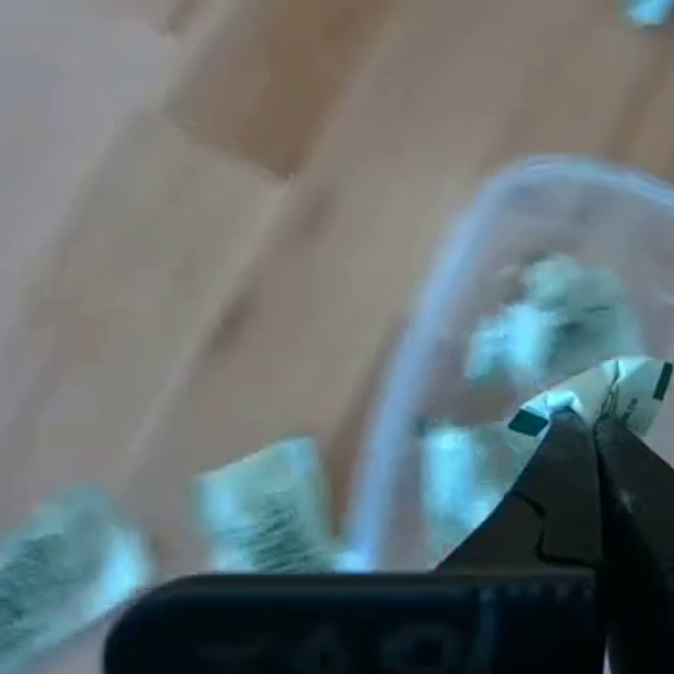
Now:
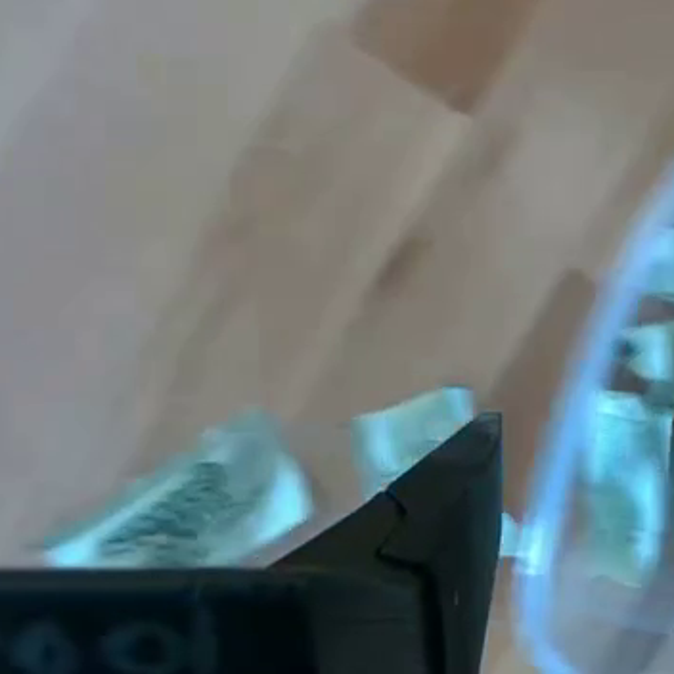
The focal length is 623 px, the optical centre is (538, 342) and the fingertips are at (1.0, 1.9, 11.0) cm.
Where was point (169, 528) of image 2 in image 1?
[4, 608]
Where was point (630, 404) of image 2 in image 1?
[464, 439]
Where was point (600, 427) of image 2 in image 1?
[441, 462]
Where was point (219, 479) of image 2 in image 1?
[55, 553]
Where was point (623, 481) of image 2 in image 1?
[466, 509]
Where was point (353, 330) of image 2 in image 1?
[187, 392]
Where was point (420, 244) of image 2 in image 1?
[250, 305]
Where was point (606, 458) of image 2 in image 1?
[450, 490]
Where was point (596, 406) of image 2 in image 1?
[434, 443]
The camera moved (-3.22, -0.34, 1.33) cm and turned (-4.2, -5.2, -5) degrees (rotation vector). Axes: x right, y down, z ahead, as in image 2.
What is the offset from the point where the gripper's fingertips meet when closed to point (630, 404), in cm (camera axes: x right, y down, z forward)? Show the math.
Same point in image 1: (464, 439)
Lens distortion: small
With the camera's turn undone = (464, 439) rotated by (4.2, 5.2, 5) degrees = (515, 388)
Parallax in x = 515 − 630 = -115 px
Pixels from centre = 515 − 538 = -23 px
Depth = (focal length × move right − pixels from centre × move ahead) / parallax = (623 × (-3.22) − (-23) × 1.33) / (-115) = (-2006.06 − (-30.59)) / (-115) = -1975.47 / (-115) = 17.2 cm
Right of the camera = (x − centre x) × depth / focal length = (630 − 538) × 17.2 / 623 = 2.5 cm
Down from the camera = (y − centre y) × depth / focal length = (404 − 342) × 17.2 / 623 = 1.7 cm
Offset = (right, down, depth) − fingertips = (2.5, 1.7, 17.2) − (1.0, 1.9, 11.0) = (1.5, -0.2, 6.2) cm
Between the fingers? no
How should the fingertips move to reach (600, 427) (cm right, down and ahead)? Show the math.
Same point in image 1: (441, 462)
Lens distortion: small
With the camera's turn undone = (441, 462) rotated by (4.2, 5.2, 5) degrees = (491, 408)
Parallax in x = 491 − 600 = -109 px
Pixels from centre = 491 − 538 = -47 px
Depth = (focal length × move right − pixels from centre × move ahead) / parallax = (623 × (-3.22) − (-47) × 1.33) / (-109) = (-2006.06 − (-62.51)) / (-109) = -1943.55 / (-109) = 17.8 cm
Right of the camera = (x − centre x) × depth / focal length = (600 − 538) × 17.8 / 623 = 1.8 cm
Down from the camera = (y − centre y) × depth / focal length = (427 − 342) × 17.8 / 623 = 2.4 cm
Offset = (right, down, depth) − fingertips = (1.8, 2.4, 17.8) − (1.0, 1.9, 11.0) = (0.8, 0.5, 6.8) cm
Between the fingers? no
